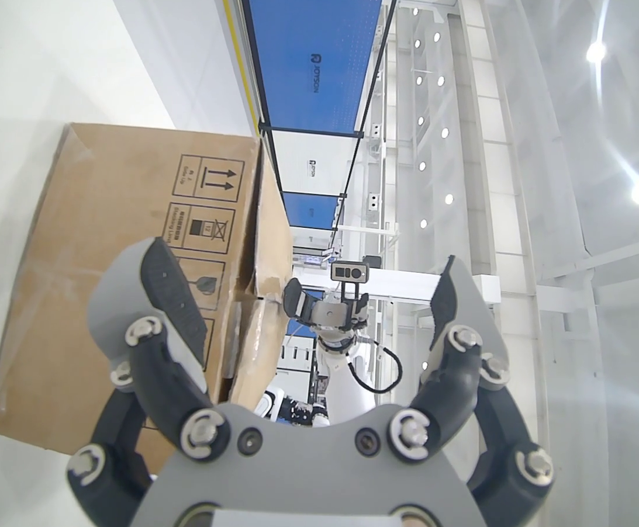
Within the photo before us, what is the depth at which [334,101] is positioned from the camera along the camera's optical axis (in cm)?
259.7

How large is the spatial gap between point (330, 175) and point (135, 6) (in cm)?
300.7

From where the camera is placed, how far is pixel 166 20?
112.3 centimetres

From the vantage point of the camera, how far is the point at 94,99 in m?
0.222

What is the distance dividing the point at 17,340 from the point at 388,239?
25.508 feet

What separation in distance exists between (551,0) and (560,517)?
9.467 metres

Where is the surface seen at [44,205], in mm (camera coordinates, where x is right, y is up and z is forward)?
(-203, 42, 186)

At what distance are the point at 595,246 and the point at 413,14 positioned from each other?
7.747 m

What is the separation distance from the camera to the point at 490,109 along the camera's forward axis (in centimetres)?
625.5

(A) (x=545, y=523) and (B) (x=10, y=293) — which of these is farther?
(A) (x=545, y=523)

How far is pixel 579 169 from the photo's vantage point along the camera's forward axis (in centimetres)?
468.8

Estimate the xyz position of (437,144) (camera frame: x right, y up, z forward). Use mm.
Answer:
(3210, 3251, 7443)

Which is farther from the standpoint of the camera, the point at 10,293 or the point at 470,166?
the point at 470,166

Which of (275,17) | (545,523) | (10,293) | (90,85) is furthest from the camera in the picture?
(545,523)

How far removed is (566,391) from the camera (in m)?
4.796

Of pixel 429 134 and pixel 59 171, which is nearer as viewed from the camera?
pixel 59 171

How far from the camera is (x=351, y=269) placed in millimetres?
503

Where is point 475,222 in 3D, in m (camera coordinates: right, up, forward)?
(3.813, 1.009, 6.847)

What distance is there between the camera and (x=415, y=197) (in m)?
7.745

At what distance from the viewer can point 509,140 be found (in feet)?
20.504

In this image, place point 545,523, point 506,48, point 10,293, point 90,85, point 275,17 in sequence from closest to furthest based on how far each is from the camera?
1. point 10,293
2. point 90,85
3. point 275,17
4. point 545,523
5. point 506,48

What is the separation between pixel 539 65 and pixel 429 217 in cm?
399.0

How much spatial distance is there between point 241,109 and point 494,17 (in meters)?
7.904
